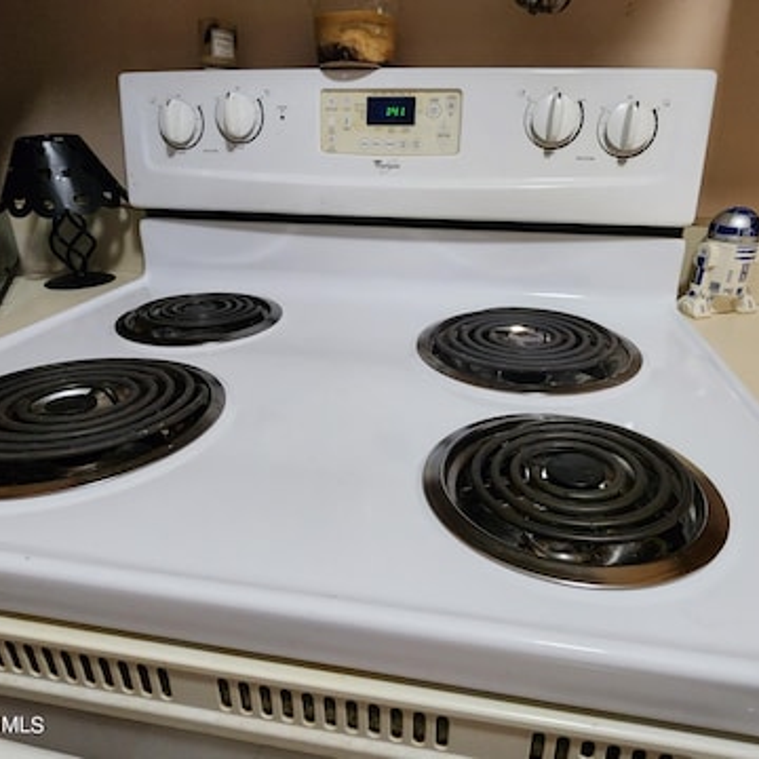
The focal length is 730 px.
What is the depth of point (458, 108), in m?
0.807
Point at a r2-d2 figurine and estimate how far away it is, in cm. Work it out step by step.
Location: (724, 264)
Edge pixels: (701, 317), (747, 207)
Span in pixels = sqrt((747 - 701)^2 + (317 - 207)^2) = 119 px
Real span: about 13.9 cm
Distance = focal length * real span / span in pixels = 730 * 13.9 / 119 = 85.3 cm
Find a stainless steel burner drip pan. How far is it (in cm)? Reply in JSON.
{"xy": [55, 426], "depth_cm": 55.7}
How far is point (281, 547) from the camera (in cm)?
46.3
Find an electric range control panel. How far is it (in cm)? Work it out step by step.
Location: (420, 144)
Edge pixels: (125, 140), (703, 148)
Span in pixels = sqrt((703 - 125)^2 + (148 - 140)^2) = 578 px
Real span: about 65.4 cm
Distance = focal length * real span / span in pixels = 730 * 65.4 / 578 = 82.6 cm
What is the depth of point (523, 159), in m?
0.810
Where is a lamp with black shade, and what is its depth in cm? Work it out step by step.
Location: (62, 199)
Edge pixels: (39, 135), (91, 285)
Span in pixels = sqrt((91 - 39)^2 + (285 - 135)^2) = 159 px
Real span: about 19.6 cm
Distance = focal length * real span / span in pixels = 730 * 19.6 / 159 = 90.0 cm
